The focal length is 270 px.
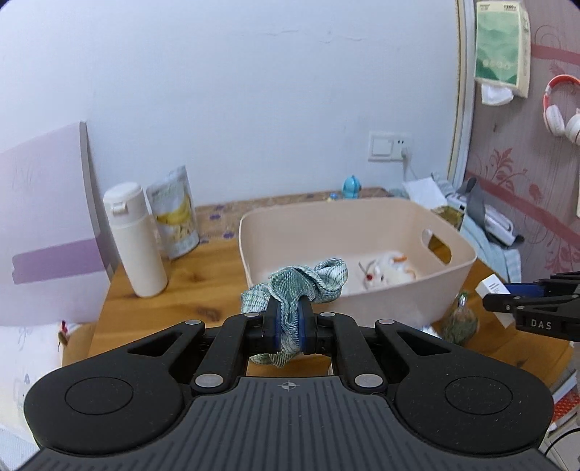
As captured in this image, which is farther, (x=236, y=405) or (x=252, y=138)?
(x=252, y=138)

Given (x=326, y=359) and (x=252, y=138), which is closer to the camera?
(x=326, y=359)

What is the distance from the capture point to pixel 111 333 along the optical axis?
32.3cm

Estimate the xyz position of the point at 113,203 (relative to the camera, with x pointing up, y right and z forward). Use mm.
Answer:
(47, -237, 309)

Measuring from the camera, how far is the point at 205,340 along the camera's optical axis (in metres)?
0.091

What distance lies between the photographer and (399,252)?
1.537ft

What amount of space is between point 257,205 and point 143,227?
378 millimetres

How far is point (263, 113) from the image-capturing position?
2.089 ft

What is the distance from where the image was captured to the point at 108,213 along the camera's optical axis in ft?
1.039

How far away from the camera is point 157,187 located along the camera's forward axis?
1.424ft

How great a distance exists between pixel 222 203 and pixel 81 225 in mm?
389

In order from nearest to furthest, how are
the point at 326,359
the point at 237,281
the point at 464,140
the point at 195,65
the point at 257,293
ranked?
the point at 257,293 < the point at 326,359 < the point at 237,281 < the point at 195,65 < the point at 464,140

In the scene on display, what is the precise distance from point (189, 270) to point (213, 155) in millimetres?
329

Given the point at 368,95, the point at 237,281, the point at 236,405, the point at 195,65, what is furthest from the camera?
the point at 368,95

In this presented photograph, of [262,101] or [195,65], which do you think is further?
[262,101]

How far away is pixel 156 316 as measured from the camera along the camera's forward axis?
362 millimetres

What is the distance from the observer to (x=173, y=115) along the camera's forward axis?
0.571m

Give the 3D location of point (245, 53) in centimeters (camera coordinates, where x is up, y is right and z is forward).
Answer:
(44.9, -10.6, 54.3)

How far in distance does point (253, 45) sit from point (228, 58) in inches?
2.77

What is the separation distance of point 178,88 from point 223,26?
19.2cm

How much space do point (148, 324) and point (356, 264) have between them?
0.356 metres

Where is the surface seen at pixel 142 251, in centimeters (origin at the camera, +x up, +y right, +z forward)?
(-2.0, -21.7, 35.9)

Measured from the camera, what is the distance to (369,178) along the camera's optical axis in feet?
2.695
